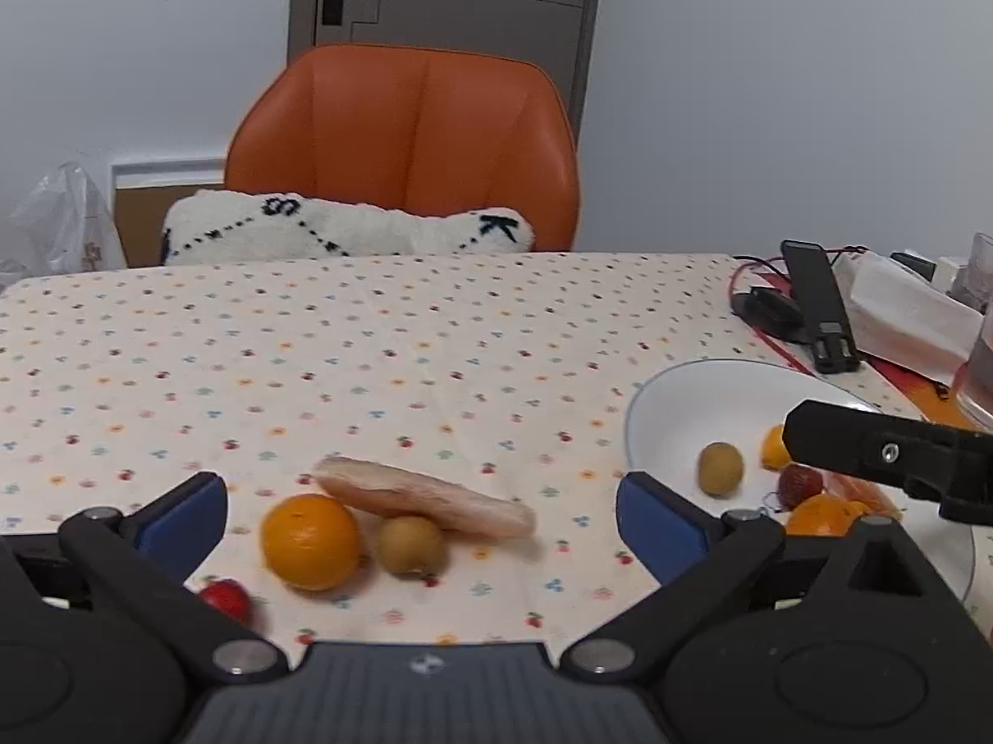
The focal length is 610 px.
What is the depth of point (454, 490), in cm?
24.2
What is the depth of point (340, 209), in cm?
76.0
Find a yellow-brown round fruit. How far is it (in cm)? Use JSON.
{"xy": [410, 542], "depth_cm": 22.8}
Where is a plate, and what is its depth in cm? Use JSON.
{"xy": [693, 405], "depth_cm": 31.4}
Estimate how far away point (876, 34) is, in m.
0.75
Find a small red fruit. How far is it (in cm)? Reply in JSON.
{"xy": [223, 594], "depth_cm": 19.3}
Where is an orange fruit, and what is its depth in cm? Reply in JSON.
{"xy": [309, 535], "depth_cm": 21.3}
